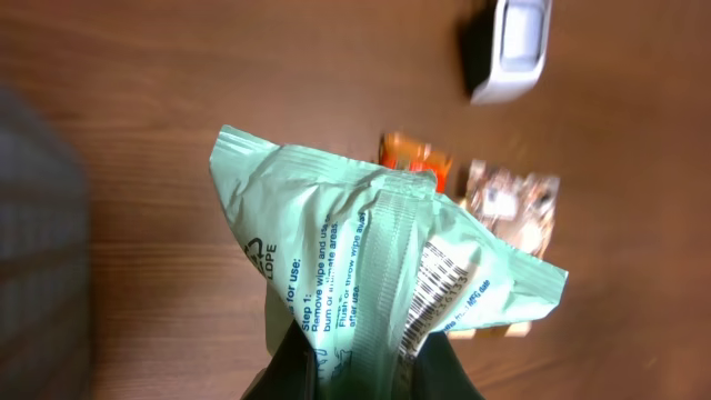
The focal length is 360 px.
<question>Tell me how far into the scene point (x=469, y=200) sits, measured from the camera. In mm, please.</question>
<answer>481 millimetres</answer>
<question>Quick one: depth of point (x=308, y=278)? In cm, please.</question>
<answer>7.4 centimetres</answer>
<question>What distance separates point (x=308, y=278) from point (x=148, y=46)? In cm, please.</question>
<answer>40.1 centimetres</answer>
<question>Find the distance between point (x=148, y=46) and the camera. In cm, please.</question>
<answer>36.9 centimetres</answer>
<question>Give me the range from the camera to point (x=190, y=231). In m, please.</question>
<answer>0.375 metres</answer>
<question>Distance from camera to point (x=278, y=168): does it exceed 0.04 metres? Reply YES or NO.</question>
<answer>YES</answer>
